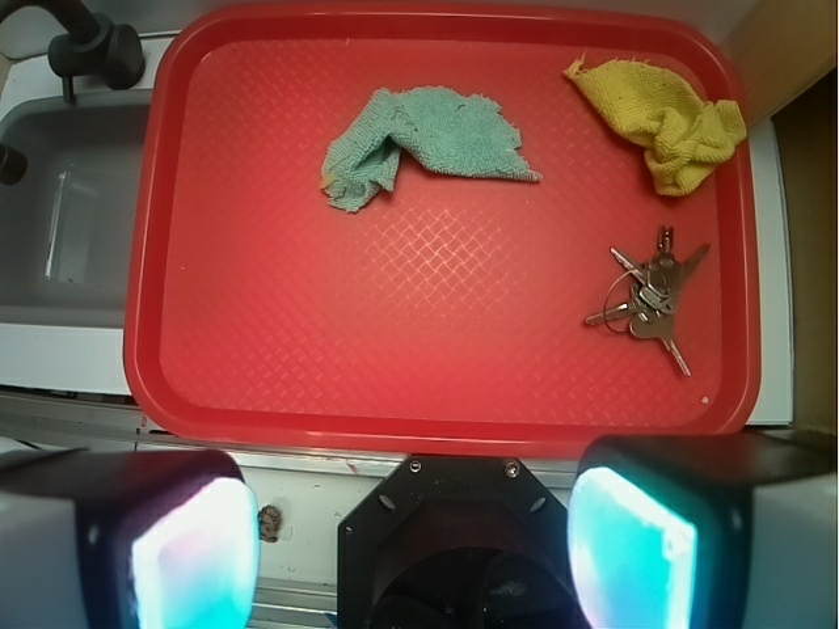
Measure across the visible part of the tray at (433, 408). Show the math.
Real span: about 41.6 cm
Opposite edges: (137, 216), (754, 240)
Span in pixels = sqrt((754 - 137)^2 + (240 - 216)^2) = 617 px
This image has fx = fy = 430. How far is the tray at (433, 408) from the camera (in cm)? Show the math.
Distance = focal length * real span / span in pixels = 430 * 41.6 / 617 = 29.0 cm
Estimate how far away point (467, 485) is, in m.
0.250
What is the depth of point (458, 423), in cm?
27.8
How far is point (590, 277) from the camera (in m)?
0.287
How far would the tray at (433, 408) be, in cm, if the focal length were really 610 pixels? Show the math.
Distance = focal length * real span / span in pixels = 610 * 41.6 / 617 = 41.1 cm
